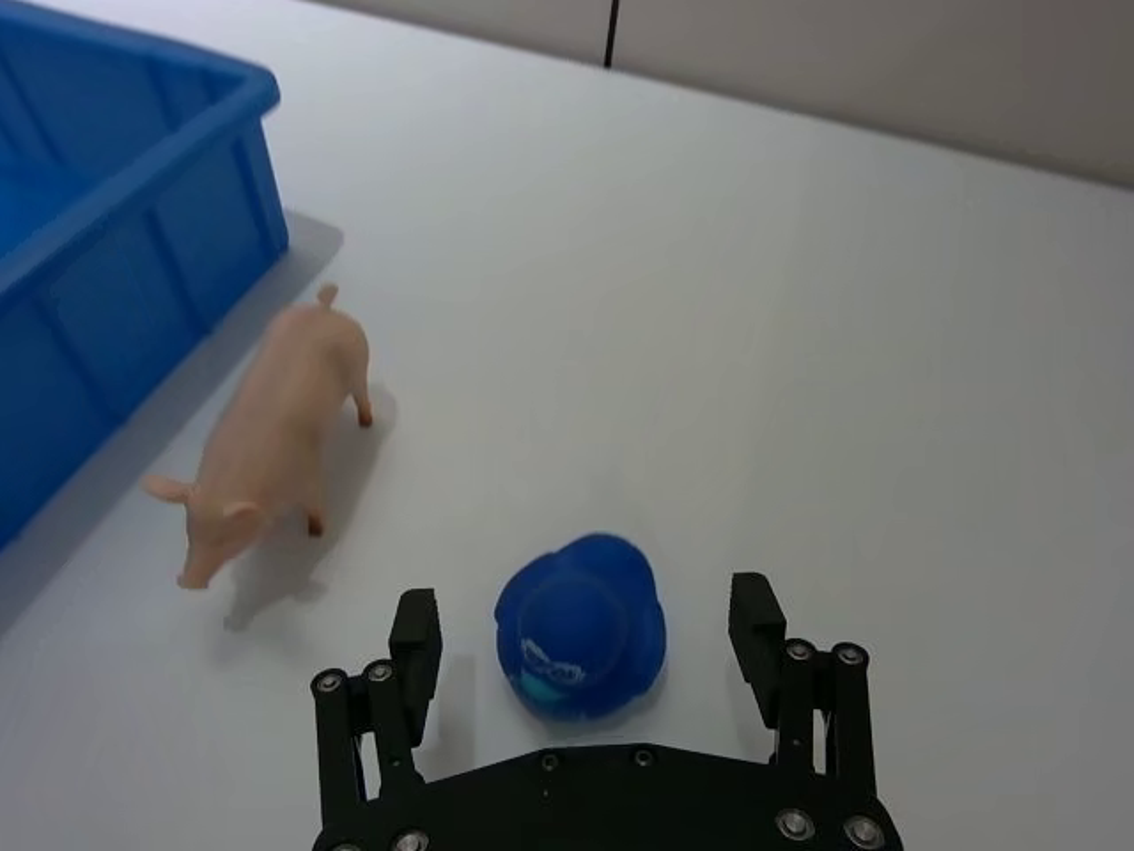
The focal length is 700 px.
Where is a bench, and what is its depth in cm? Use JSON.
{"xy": [853, 318], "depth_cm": 30.2}
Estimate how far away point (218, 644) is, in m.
0.193
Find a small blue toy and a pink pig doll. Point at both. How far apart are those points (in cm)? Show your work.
Small blue toy: at (580, 633), depth ≈ 16.7 cm
Pink pig doll: at (270, 442), depth ≈ 18.4 cm
Gap in the image plane ≈ 9.3 cm
Depth gap = 18.4 - 16.7 = 1.7 cm
Straight-line distance = √(gap in the image plane² + depth gap²) = √(9.3² + 1.7²) = 9.5 cm
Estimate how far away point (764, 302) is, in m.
0.305
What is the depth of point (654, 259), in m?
0.317
